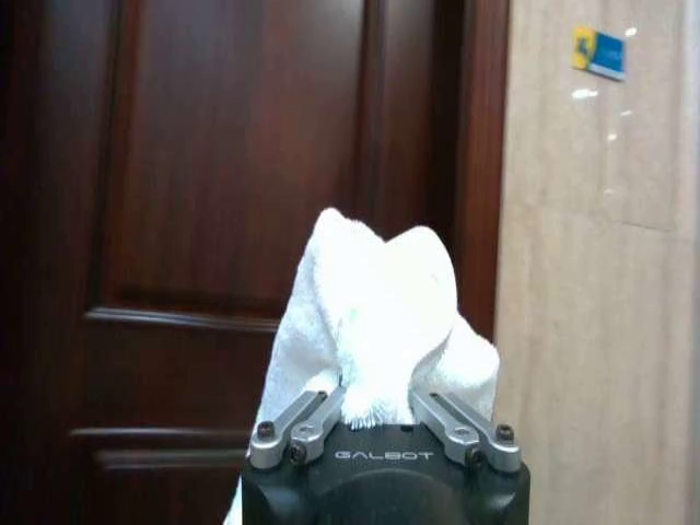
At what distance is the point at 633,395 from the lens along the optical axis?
70.4 centimetres

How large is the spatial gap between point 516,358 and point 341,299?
529mm

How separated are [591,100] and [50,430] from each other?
3.389 feet

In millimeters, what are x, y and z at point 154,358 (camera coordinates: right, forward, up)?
(-332, 593, -114)

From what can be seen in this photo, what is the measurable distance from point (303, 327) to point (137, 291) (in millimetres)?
469

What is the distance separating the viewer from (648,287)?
2.349ft

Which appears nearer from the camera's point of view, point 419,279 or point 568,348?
point 419,279

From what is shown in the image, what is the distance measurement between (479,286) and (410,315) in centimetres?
43.3

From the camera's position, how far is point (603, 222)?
27.23 inches

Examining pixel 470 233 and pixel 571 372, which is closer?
pixel 470 233

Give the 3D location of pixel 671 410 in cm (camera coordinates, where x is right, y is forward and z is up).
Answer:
(64.0, 72.6, -22.0)

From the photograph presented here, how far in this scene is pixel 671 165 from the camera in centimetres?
73.6

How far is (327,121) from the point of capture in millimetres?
665

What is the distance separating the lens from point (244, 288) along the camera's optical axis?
2.064ft

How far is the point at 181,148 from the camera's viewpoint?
604mm

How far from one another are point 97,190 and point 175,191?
114 millimetres

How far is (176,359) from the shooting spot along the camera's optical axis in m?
0.601

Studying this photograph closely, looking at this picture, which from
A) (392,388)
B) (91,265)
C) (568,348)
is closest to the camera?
(392,388)

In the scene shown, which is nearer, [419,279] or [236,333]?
[419,279]

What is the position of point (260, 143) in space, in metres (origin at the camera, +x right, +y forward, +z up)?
(-0.167, 0.637, 0.163)

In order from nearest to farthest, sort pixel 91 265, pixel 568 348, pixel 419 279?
1. pixel 419 279
2. pixel 91 265
3. pixel 568 348

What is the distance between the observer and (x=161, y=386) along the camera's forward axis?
23.45 inches

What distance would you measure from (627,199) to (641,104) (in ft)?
0.496
